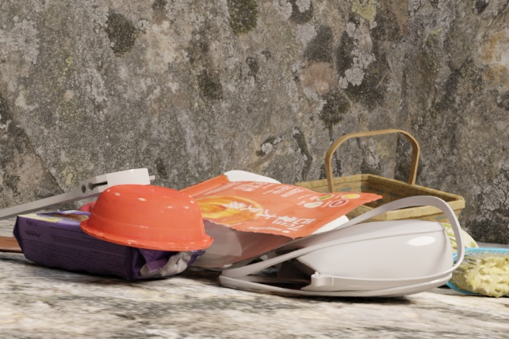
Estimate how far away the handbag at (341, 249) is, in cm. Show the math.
Edges: (224, 286), (452, 211)
Real size ~ 24.5 cm
Size in pixels = sqrt((452 - 224)**2 + (286 - 211)**2) = 240 px
Focal length ~ 710 px
Depth = focal length * real size / size in pixels = 710 * 24.5 / 240 = 72.5 cm
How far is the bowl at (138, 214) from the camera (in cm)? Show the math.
Edges: (80, 224), (212, 240)
Real size ~ 12.9 cm
Size in pixels = sqrt((212 - 80)**2 + (240 - 224)**2) = 133 px
Depth = focal length * real size / size in pixels = 710 * 12.9 / 133 = 68.9 cm
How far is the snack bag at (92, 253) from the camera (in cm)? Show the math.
Edges: (13, 229), (196, 258)
Real size ~ 20.2 cm
Size in pixels = sqrt((196 - 13)**2 + (258 - 229)**2) = 185 px
Depth = focal length * real size / size in pixels = 710 * 20.2 / 185 = 77.5 cm
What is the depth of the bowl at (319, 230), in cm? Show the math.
Edges: (262, 259), (347, 217)
Real size ~ 11.9 cm
Size in pixels = sqrt((347 - 262)**2 + (259 - 217)**2) = 95 px
Depth = focal length * real size / size in pixels = 710 * 11.9 / 95 = 88.9 cm
